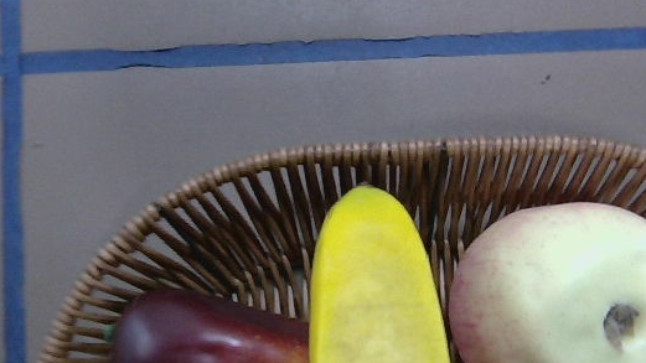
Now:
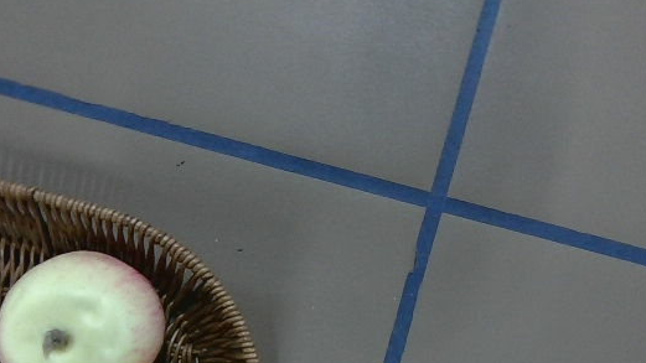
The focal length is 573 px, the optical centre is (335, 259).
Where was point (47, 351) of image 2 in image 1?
[616, 341]
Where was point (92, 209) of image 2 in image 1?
[532, 143]
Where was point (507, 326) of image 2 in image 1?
out of view
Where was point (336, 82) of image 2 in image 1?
out of view
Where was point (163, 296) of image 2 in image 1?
hidden
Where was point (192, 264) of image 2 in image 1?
out of view
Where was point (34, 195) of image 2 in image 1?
[446, 148]
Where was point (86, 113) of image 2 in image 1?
[401, 53]
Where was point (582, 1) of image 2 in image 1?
out of view
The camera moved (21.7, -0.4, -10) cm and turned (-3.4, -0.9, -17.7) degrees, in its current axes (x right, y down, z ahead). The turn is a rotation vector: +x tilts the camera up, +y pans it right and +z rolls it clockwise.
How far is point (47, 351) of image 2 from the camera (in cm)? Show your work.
Same point in image 1: (616, 341)
Lens distortion: small
Without the rotation = (616, 341) rotated by (3.4, 0.9, 17.7) degrees = (591, 390)
Parallax in x = 591 - 47 = 544 px
Pixels from centre = 591 - 335 = 256 px
Depth = (focal length · move right - pixels from centre · move ahead) / parallax = (573 · 21.7 - 256 · (-10)) / 544 = (12434.1 - (-2560)) / 544 = 14994.1 / 544 = 27.6 cm
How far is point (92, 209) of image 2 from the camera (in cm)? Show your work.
Same point in image 1: (532, 143)
Lens distortion: small
Without the rotation = (532, 143) rotated by (3.4, 0.9, 17.7) degrees = (576, 175)
Parallax in x = 576 - 92 = 484 px
Pixels from centre = 576 - 335 = 241 px
Depth = (focal length · move right - pixels from centre · move ahead) / parallax = (573 · 21.7 - 241 · (-10)) / 484 = (12434.1 - (-2410)) / 484 = 14844.1 / 484 = 30.7 cm
